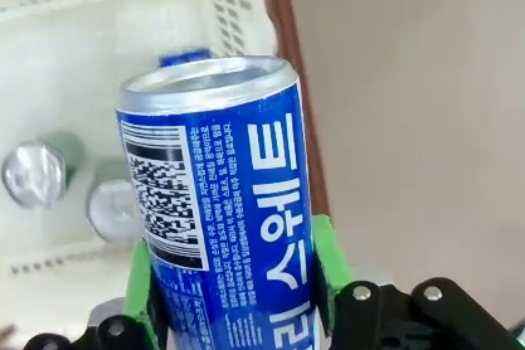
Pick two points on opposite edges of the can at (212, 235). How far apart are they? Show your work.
Actual size ≈ 4.4 cm
Opposite edges: (149, 246), (310, 219)
Size in pixels = √((310 − 149)² + (246 − 219)²) = 163 px
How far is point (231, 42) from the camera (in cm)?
39.8
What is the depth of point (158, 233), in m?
0.119
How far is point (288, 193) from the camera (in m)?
0.113
